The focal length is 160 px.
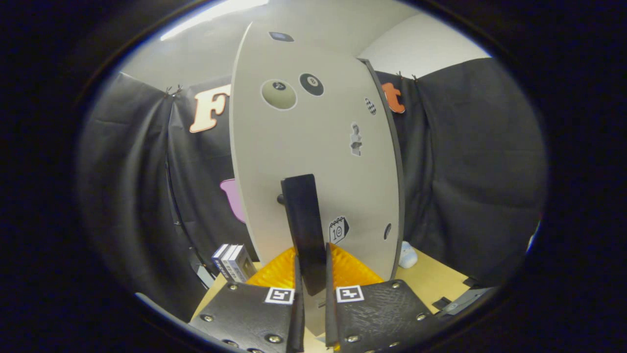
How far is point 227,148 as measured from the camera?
2.338 feet

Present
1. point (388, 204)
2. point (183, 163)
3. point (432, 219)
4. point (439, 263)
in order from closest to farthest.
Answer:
point (388, 204) < point (439, 263) < point (183, 163) < point (432, 219)

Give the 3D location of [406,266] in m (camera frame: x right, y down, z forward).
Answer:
(0.420, 0.453, 0.575)

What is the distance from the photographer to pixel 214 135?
0.691 metres

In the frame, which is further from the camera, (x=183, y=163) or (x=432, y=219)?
(x=432, y=219)

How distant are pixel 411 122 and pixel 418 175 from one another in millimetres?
441

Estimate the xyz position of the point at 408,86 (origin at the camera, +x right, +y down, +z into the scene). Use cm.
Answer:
(73.0, -88.6, 89.9)

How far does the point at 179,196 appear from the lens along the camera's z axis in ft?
2.156

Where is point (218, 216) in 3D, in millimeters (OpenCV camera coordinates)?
(-537, 212, 735)

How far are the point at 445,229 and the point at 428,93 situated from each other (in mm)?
1228

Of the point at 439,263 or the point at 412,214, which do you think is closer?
the point at 439,263

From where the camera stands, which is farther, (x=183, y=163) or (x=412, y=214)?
(x=412, y=214)

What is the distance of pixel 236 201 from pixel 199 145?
41.4 cm

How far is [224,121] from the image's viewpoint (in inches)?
27.14

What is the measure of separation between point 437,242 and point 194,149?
1.873 metres

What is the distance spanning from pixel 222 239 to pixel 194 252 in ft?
0.865

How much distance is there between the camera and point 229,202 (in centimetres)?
73.9

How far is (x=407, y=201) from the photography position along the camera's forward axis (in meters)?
0.973

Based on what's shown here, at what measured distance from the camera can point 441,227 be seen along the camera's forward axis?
0.956 m

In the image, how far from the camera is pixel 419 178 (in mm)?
967

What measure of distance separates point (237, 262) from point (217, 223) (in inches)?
13.14

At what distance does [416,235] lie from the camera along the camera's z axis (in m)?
1.067

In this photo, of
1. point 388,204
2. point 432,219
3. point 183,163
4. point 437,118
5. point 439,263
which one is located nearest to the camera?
point 388,204
